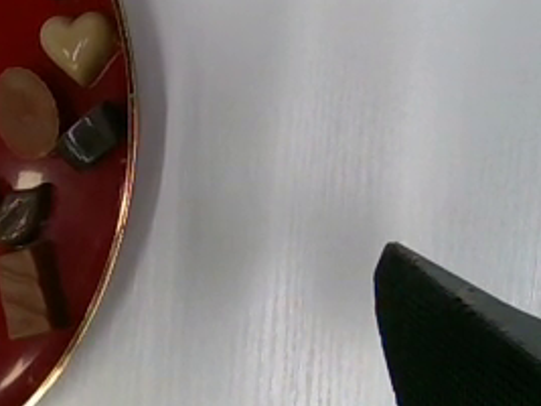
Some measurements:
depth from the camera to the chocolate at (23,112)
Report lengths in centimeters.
28.5 cm

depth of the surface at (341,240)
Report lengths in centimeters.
28.7 cm

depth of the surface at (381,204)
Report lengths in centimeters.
28.4 cm

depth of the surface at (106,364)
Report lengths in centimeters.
30.3 cm

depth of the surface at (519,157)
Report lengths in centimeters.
27.6 cm

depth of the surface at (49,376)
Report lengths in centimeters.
27.8 cm

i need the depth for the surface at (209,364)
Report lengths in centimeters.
29.6 cm

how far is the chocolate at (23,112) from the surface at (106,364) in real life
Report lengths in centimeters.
10.1 cm

